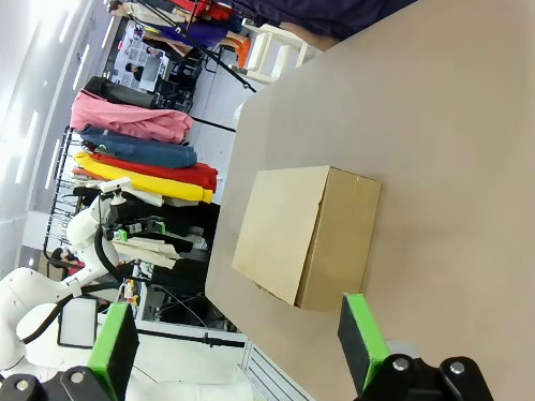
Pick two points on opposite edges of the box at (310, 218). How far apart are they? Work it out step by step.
Actual size ≈ 17.8 cm
Opposite edges: (289, 303), (324, 166)
Size in the image = √((324 − 289)² + (303 − 166)²) = 141 px
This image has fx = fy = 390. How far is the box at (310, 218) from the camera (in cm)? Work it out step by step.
Depth = focal length × actual size / size in the image = 390 × 17.8 / 141 = 49.2 cm
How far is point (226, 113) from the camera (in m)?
4.725
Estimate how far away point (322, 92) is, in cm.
69.9
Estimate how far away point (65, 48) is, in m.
4.976
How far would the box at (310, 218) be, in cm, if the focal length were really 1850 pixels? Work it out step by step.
Depth = focal length × actual size / size in the image = 1850 × 17.8 / 141 = 233.5 cm
